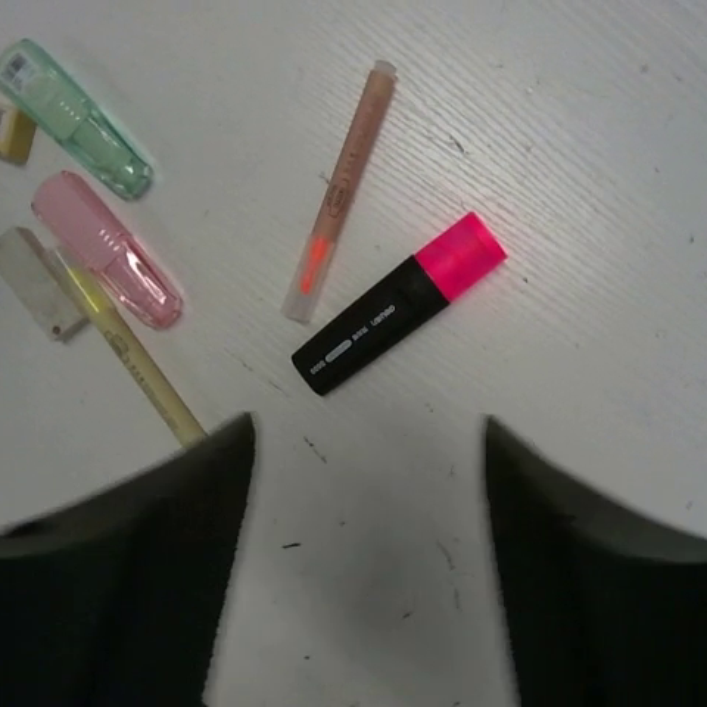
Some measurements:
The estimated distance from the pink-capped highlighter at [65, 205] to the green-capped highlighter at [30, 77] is 6 cm.
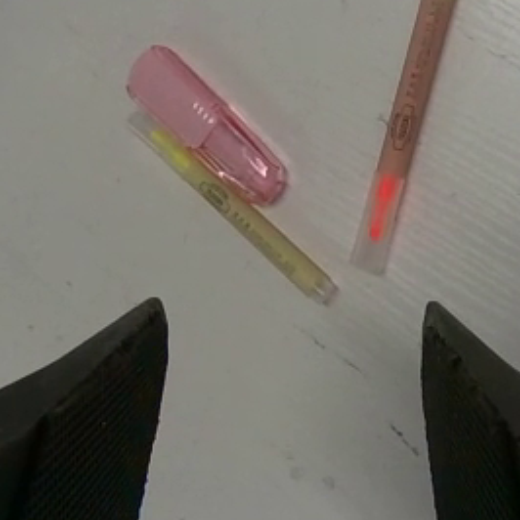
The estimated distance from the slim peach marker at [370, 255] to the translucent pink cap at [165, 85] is 11 cm.
